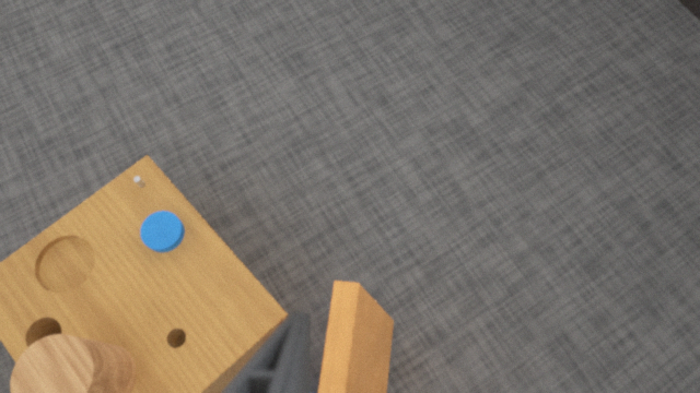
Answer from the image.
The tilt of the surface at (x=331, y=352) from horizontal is 14 deg.
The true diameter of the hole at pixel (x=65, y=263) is 0.037m.
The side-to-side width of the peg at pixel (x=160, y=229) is 0.026m.
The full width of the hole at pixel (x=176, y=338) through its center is 0.012m.
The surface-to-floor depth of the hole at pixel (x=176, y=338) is 0.020m.
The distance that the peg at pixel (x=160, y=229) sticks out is 0.008m.
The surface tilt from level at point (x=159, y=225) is 0 deg.
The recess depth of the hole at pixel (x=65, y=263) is 0.006m.
